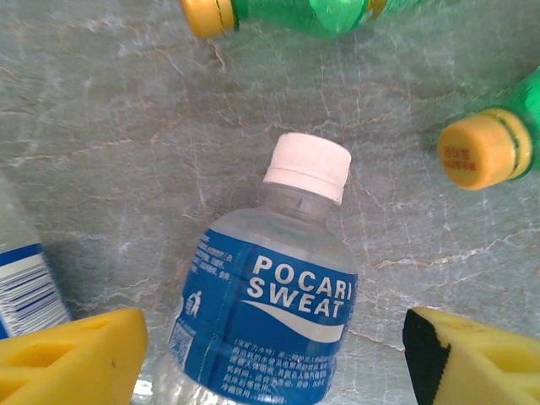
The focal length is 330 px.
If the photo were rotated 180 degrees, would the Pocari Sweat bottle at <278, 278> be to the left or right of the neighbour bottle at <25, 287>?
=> left
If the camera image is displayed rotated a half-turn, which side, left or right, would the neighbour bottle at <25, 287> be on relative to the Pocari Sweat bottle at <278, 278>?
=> right
